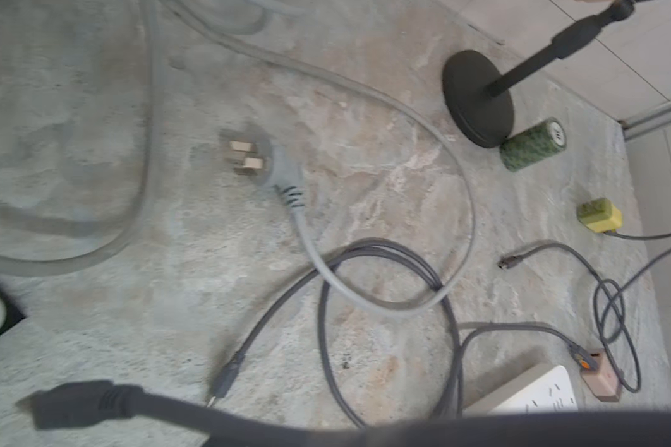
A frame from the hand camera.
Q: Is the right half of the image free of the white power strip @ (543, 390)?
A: no
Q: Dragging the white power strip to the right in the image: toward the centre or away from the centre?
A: away from the centre
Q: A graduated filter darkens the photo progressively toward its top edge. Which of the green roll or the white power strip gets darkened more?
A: the green roll
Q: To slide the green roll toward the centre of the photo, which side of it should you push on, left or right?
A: right
